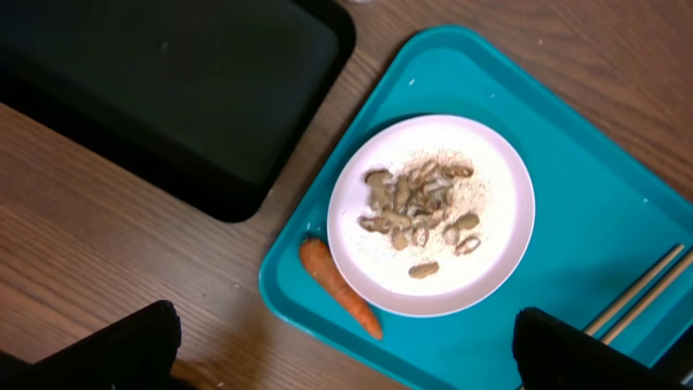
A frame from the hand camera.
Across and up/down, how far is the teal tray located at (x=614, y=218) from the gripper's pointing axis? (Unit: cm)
Right: 26.3 centimeters / down: 9.9 centimeters

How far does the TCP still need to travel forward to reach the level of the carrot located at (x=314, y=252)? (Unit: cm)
About 17.9 centimeters

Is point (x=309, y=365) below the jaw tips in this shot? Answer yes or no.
Yes

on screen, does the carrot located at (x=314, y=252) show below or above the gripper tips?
Above

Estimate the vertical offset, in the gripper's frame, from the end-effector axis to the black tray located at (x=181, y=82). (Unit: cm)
Up: 2.9 centimeters

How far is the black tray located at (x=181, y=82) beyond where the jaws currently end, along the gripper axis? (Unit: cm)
About 22.7 centimeters

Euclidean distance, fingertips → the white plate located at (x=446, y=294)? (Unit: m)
About 0.272 meters

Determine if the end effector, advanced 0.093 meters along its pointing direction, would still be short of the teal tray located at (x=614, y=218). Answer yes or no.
Yes

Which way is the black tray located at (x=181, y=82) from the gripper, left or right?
Left

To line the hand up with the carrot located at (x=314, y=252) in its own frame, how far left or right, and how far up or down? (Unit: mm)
Left: 28 millimeters / down: 104 millimeters

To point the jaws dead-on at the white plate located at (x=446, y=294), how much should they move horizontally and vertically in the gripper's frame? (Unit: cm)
Right: 9.7 centimeters / down: 16.4 centimeters

